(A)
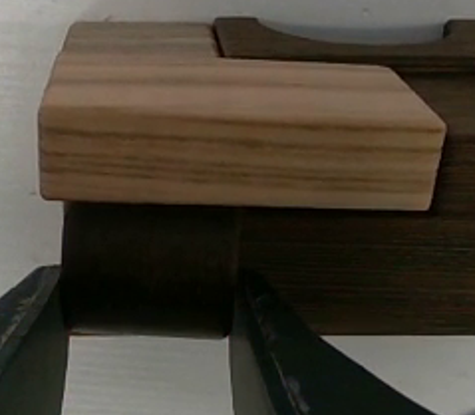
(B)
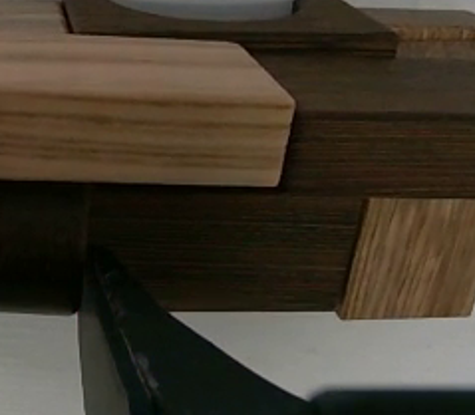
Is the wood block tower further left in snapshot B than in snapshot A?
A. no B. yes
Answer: B
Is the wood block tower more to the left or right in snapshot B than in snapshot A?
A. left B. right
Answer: A
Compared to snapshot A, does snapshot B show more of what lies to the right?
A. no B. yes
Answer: B
